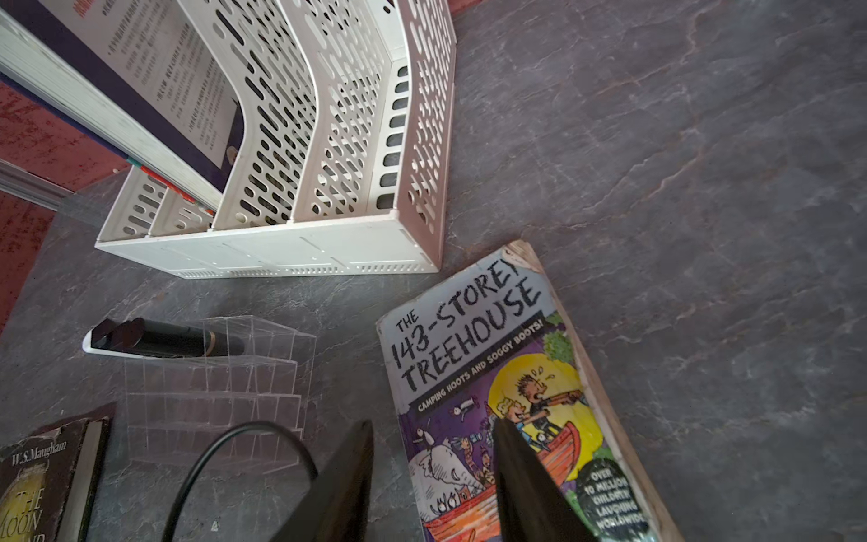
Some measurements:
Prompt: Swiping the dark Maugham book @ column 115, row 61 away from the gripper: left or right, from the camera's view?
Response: Left.

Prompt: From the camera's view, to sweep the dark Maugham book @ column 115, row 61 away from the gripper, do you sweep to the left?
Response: Yes.

